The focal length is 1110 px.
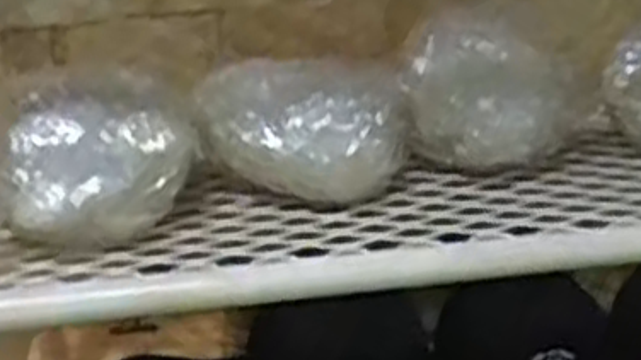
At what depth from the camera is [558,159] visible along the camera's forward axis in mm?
982

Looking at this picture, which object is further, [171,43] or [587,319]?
[587,319]

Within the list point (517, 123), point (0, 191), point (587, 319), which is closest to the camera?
point (0, 191)

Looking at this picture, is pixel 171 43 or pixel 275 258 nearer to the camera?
pixel 275 258

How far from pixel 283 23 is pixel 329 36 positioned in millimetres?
42

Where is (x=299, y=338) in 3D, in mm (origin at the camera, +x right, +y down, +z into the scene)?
(-20, 150, 1045)

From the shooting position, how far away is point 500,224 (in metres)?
0.882

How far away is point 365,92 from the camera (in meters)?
0.866

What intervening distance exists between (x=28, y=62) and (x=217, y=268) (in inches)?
12.44

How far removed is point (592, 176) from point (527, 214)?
85 mm

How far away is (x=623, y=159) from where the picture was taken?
0.960 metres

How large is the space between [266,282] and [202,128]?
132 mm

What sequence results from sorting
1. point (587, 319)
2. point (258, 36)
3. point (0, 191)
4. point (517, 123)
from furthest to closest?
1. point (587, 319)
2. point (258, 36)
3. point (517, 123)
4. point (0, 191)

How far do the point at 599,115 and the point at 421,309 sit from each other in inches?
9.60

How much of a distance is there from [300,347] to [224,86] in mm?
298

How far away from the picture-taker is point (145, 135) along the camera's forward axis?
0.822 m

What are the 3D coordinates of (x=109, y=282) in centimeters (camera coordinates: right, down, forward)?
(-15.1, 7.4, 80.1)

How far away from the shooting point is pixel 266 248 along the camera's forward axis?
84.5 centimetres

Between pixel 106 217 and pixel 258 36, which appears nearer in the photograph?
pixel 106 217

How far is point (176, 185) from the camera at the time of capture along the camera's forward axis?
0.841 metres

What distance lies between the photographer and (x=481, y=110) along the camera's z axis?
0.881m

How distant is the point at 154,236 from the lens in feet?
2.813

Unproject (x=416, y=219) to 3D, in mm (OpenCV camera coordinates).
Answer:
(76, 31, 876)
